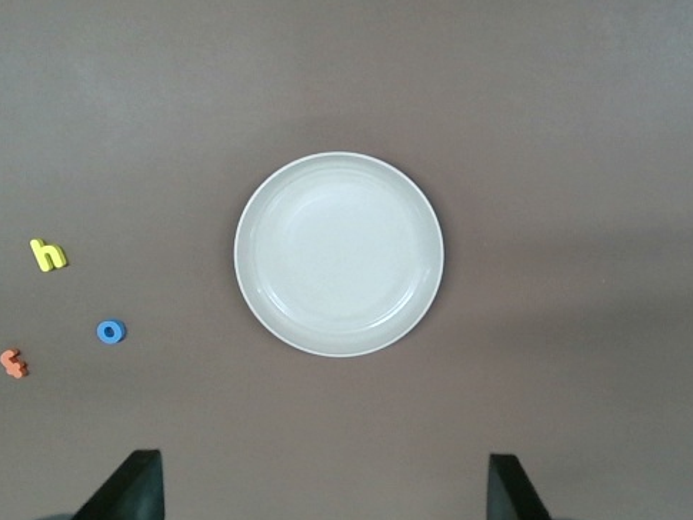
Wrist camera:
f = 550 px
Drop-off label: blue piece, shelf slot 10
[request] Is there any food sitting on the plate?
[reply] No, the plate is empty.
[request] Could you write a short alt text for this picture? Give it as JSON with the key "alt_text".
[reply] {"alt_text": "A pale dish and a few small colorful pieces on a plain grayish-brown surface, seen from above"}
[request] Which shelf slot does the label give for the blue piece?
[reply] Shelf slot 10
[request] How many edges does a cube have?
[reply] A cube has twelve edges.
[request] Find the depth of the spot at <389, 467>.
[reply] About 59.3 centimeters
[request] what is distance of the beige plate at <339, 253> to the camera
[reply] About 54.3 centimeters
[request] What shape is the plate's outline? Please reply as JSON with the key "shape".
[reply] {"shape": "circle"}
